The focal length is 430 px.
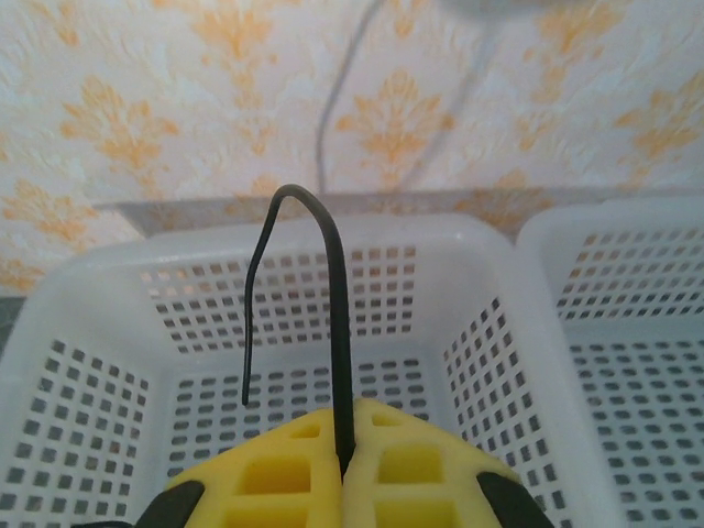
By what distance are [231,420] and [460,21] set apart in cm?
26.1

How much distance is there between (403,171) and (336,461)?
0.201 meters

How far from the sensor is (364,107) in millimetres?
211

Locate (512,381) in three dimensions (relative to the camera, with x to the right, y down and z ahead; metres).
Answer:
(0.082, 0.057, 0.213)

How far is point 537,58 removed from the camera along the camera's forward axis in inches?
7.52

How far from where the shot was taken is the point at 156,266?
0.252 metres

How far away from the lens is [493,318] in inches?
9.05

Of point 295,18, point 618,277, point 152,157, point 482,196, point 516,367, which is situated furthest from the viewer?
point 618,277

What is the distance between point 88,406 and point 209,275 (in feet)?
0.318

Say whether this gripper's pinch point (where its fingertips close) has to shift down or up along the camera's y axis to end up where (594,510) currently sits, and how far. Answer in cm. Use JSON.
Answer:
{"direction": "down", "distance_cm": 5.9}

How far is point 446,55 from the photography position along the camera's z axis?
19.0 centimetres

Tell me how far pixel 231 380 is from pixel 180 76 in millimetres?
195

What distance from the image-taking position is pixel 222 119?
0.216 metres

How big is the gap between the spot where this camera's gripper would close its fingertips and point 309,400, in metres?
0.204

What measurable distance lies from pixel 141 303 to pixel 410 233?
0.555 feet

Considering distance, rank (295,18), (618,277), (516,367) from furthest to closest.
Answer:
(618,277), (516,367), (295,18)

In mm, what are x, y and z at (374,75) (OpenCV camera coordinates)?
(13, -87, 198)

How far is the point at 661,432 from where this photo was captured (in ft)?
0.903

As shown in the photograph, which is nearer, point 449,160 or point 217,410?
point 449,160

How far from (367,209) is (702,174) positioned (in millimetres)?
194

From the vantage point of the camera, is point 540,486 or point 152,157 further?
point 152,157

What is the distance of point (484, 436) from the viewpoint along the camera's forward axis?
23.6 cm

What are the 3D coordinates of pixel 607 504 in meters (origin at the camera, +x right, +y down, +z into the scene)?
(0.100, 0.091, 0.164)

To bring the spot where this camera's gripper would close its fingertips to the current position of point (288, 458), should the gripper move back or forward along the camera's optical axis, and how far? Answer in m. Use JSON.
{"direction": "back", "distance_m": 0.023}

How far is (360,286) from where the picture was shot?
272mm

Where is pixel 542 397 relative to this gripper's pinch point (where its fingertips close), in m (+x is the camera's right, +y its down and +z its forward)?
(0.086, 0.024, 0.097)

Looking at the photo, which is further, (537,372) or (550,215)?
(550,215)
